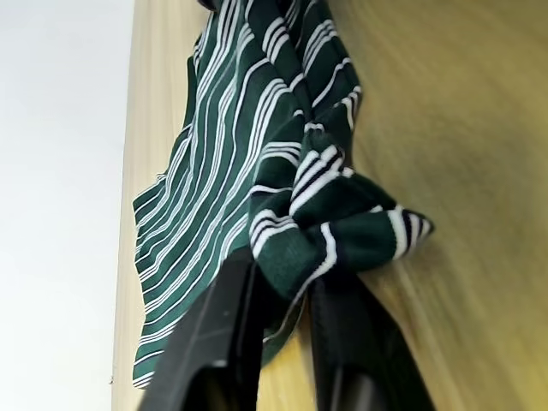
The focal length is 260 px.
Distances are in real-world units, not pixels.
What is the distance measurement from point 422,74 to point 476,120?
25 millimetres

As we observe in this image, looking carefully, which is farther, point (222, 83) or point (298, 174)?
point (222, 83)

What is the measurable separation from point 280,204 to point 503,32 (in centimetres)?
7.3

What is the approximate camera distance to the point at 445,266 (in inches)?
2.76

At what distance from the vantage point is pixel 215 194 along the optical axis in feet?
0.579

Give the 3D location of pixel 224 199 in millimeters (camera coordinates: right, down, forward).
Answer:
(-34, -14, 165)

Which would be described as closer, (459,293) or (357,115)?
(459,293)

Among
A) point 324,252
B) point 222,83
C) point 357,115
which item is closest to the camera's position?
point 324,252

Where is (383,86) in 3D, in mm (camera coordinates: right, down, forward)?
(38, -49, 93)

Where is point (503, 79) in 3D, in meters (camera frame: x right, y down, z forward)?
(0.057, -0.036, 0.065)

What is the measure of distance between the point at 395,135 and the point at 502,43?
3.3 cm

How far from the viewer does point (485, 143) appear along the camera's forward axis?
0.220 feet

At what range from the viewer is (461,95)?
2.87 inches

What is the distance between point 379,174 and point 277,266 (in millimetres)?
50

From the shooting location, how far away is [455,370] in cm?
6.7

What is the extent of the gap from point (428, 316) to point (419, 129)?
56 millimetres

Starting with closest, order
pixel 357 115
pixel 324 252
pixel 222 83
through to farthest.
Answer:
pixel 324 252 → pixel 357 115 → pixel 222 83

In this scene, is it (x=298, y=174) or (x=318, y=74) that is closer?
(x=298, y=174)

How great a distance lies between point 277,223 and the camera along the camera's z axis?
71mm

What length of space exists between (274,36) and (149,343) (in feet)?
0.790

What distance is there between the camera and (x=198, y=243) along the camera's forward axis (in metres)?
0.189

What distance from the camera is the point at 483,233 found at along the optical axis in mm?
65

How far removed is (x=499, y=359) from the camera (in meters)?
0.060
